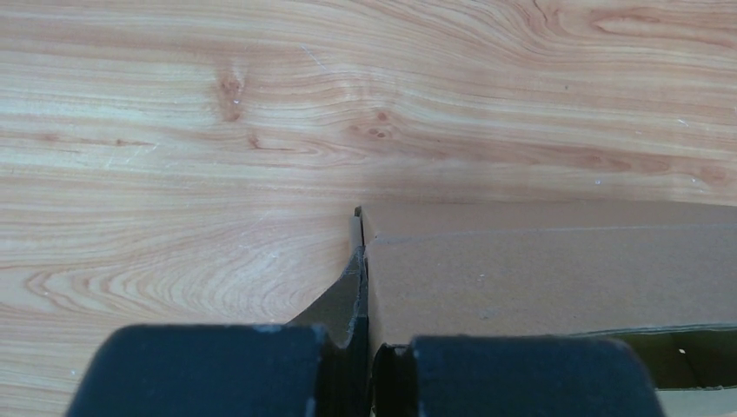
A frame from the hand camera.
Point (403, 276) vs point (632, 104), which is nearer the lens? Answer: Point (403, 276).
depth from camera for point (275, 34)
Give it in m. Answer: 0.226 meters.
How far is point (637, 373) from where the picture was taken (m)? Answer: 0.031 meters.
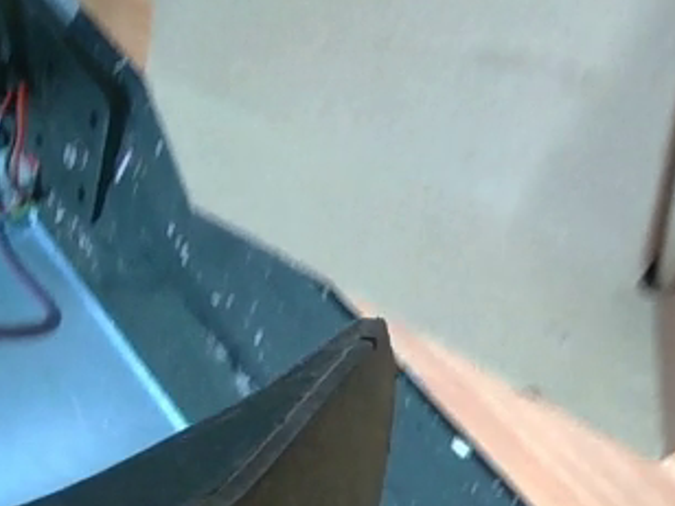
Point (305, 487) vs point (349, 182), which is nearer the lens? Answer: Point (305, 487).
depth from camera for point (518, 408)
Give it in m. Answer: 0.276 meters.
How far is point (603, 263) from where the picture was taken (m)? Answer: 0.168 meters.
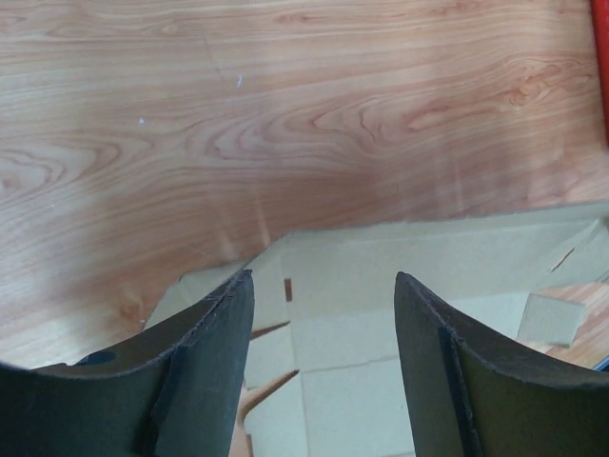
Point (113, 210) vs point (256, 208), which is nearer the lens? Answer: Point (113, 210).
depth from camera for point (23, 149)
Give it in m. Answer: 0.218 meters.
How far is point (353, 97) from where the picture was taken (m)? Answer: 0.298 meters.
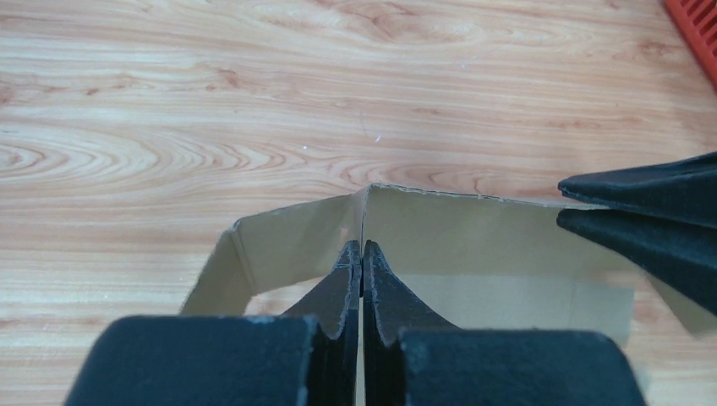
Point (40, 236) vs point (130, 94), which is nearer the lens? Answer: Point (40, 236).
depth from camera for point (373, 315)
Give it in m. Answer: 0.078 meters.
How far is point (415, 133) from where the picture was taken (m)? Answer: 0.330 meters.
